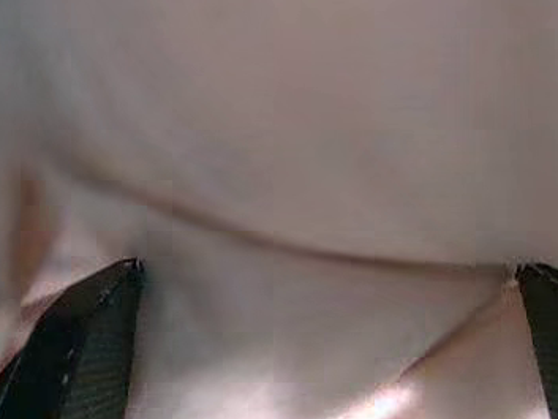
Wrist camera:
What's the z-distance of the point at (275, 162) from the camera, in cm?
9.0 centimeters
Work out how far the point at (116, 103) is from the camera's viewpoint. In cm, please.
9.2 centimeters
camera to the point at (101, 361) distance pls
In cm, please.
8.4 centimeters
